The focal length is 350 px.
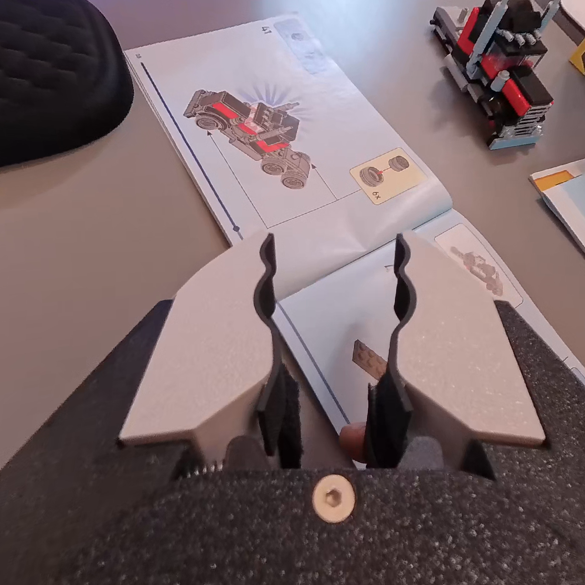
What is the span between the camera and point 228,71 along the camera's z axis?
0.744ft

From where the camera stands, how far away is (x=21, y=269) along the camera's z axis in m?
0.179

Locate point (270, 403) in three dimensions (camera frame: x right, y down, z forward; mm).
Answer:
(-3, 22, 76)

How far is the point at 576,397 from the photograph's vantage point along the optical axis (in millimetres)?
64

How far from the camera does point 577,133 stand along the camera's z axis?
0.222 m

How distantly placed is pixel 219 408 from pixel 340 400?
3.98 inches

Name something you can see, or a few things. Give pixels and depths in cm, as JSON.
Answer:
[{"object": "grey table", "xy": [35, 267], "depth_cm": 17.9}, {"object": "open instruction booklet", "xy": [307, 127], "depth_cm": 21.3}, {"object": "half-built truck", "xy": [494, 73], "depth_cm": 19.7}]

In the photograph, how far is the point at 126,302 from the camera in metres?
0.175

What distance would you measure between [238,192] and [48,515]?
16.1cm

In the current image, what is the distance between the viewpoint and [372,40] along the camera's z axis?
0.805 feet

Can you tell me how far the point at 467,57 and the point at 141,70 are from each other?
21.6 centimetres

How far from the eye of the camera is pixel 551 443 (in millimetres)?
59

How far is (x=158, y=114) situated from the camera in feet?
0.696

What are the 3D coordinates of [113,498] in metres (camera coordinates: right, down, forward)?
(-0.026, 0.030, 0.061)
